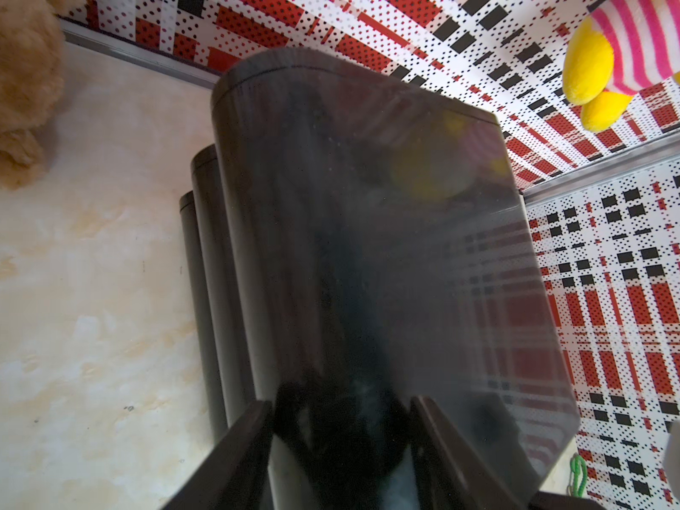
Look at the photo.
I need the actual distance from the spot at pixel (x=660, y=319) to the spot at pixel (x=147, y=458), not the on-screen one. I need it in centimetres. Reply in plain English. The real-world distance between the spot at pixel (x=660, y=319) and the spot at pixel (x=147, y=458) is approximately 77.7 centimetres.
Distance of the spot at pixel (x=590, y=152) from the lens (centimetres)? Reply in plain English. From the viewpoint of this photo, the spot at pixel (x=590, y=152) is 53.6 centimetres away.
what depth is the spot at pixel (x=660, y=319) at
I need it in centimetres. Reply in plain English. Seen from the camera, the spot at pixel (x=660, y=319) lies at a depth of 51.9 centimetres.
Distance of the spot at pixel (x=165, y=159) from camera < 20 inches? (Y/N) Y
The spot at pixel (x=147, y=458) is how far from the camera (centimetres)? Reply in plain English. The camera sees the spot at pixel (x=147, y=458) at a depth of 19.6 centimetres.
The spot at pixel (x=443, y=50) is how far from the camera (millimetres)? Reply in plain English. In camera coordinates, the spot at pixel (x=443, y=50) has a depth of 318 millimetres.
